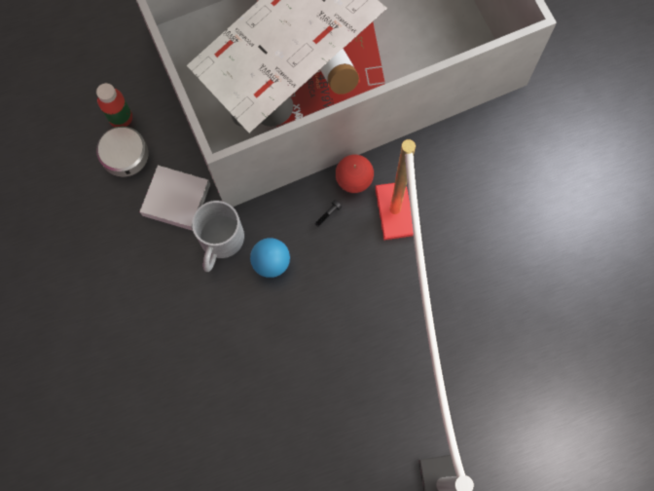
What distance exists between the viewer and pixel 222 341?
143.7cm

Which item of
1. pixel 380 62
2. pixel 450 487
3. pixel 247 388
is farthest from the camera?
pixel 380 62

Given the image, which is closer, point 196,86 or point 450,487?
point 450,487

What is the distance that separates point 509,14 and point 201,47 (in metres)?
0.564

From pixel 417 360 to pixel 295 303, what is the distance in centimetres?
23.0

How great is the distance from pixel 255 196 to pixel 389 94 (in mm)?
317

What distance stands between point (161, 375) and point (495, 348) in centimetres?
56.4

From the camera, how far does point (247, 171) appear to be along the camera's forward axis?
1383 millimetres

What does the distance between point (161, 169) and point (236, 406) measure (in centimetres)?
43.2

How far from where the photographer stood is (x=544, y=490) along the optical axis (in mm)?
1364

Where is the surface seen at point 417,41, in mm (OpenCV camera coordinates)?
(169, -383, 1584)

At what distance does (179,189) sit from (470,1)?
0.656 metres

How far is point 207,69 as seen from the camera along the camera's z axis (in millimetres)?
1443

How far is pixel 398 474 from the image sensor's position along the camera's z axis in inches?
54.08

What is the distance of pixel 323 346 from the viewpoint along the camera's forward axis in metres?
1.432

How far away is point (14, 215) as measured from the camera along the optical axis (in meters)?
1.501

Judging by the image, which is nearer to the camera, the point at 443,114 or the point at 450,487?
the point at 450,487

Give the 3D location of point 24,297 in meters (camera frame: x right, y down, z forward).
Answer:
(-0.514, 0.089, 1.461)

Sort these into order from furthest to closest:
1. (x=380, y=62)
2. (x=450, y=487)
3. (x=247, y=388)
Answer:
1. (x=380, y=62)
2. (x=247, y=388)
3. (x=450, y=487)

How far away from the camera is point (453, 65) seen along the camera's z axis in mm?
1334

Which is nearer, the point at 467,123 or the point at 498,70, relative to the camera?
the point at 498,70

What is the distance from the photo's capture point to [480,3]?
1.583 meters

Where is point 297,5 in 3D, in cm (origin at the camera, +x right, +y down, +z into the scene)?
(-5.0, -40.3, 142.5)
